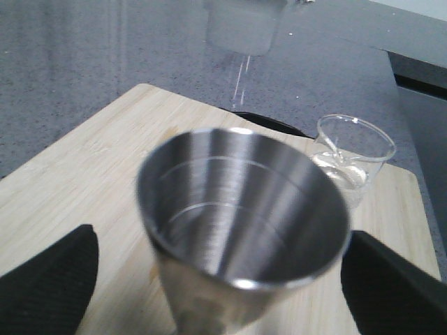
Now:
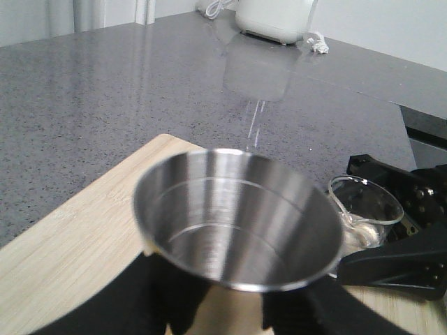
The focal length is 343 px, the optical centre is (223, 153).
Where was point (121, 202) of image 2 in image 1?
[99, 152]
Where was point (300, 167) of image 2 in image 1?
[287, 115]
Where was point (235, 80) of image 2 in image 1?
[218, 30]
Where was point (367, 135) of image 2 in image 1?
[355, 82]
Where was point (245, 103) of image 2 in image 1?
[229, 53]
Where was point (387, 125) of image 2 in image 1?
[376, 71]
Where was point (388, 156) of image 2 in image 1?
[376, 102]
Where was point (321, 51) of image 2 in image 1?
[308, 0]
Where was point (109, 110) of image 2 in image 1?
[83, 63]
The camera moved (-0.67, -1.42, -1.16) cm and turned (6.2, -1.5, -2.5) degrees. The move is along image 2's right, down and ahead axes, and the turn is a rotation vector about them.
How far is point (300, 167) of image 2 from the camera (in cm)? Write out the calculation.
In image 1: (287, 115)
Lens distortion: small
Without the rotation = (287, 115) rotated by (-6.2, 1.5, 2.5) degrees = (297, 155)
Disparity in y = 155 - 167 = -12 px
Pixels from centre = 155 - 153 = 2 px
Depth = (focal length * move down - pixels from centre * move ahead) / disparity = (343 * (-1.42) - 2 * (-1.16)) / (-12) = (-487.06 - (-2.32)) / (-12) = -484.74 / (-12) = 40.4 cm
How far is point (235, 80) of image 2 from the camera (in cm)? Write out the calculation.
In image 1: (218, 30)
Lens distortion: small
Without the rotation = (218, 30) rotated by (-6.2, 1.5, 2.5) degrees = (231, 71)
Disparity in y = 71 - 80 = -9 px, too small to triangulate
Depth by eye: about 63.0 cm
